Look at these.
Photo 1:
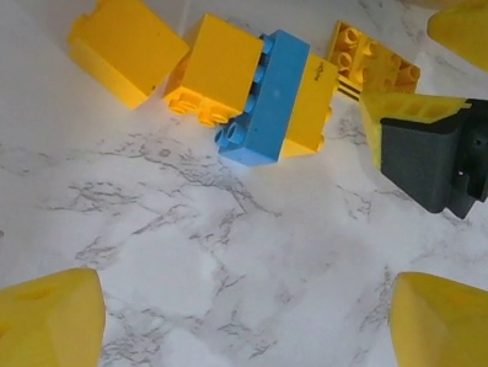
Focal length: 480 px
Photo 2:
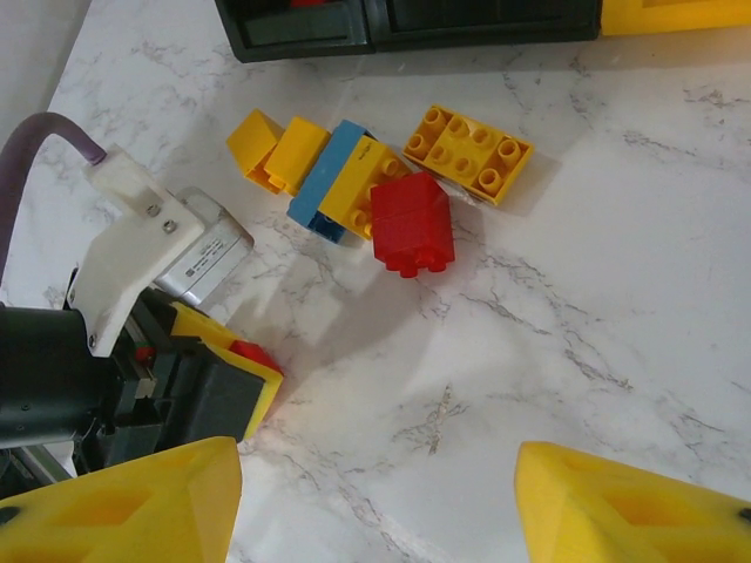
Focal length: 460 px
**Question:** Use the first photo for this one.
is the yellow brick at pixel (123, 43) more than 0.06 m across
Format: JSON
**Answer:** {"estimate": false}

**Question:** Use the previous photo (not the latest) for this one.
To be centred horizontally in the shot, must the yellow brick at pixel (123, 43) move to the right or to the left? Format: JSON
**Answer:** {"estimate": "right"}

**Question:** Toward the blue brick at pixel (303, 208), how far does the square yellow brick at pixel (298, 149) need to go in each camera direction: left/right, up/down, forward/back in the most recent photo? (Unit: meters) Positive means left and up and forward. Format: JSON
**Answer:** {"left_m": -0.005, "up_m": -0.037, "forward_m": -0.012}

